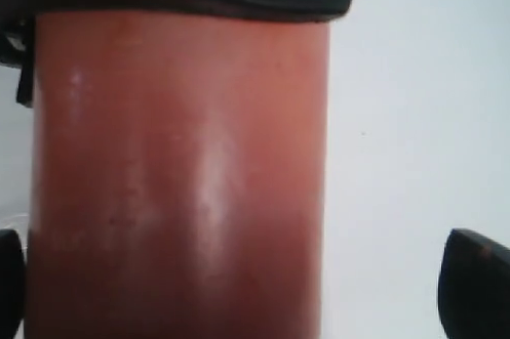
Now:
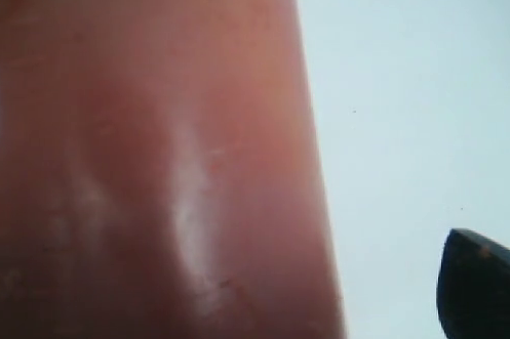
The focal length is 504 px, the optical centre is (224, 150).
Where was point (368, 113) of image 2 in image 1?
[377, 137]
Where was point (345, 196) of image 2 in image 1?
[344, 213]
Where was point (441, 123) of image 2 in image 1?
[444, 158]
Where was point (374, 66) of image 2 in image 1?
[388, 93]
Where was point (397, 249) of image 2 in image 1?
[387, 270]
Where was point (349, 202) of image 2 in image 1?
[347, 219]
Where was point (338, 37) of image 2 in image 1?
[357, 61]
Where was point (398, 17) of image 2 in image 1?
[417, 51]
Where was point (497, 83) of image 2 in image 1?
[502, 128]
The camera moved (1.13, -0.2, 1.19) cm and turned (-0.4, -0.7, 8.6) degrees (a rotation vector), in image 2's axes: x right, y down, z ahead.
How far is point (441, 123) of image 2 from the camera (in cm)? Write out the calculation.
Match in image 1: (444, 158)
Lens distortion: small
Without the rotation = (444, 158) rotated by (0.4, 0.7, -8.6) degrees = (450, 121)
Parallax in x = 450 - 441 = 9 px, too small to triangulate
Estimated depth: about 33.3 cm
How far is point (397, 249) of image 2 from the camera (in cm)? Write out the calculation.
Match in image 1: (387, 270)
Lens distortion: small
Without the rotation = (387, 270) rotated by (0.4, 0.7, -8.6) degrees = (409, 241)
Parallax in x = 409 - 397 = 12 px
Pixels from centre = 409 - 224 = 185 px
Depth = (focal length * move right - pixels from centre * move ahead) / parallax = (504 * 1.13 - 185 * 1.19) / 12 = (569.52 - 220.15) / 12 = 349.37 / 12 = 29.1 cm
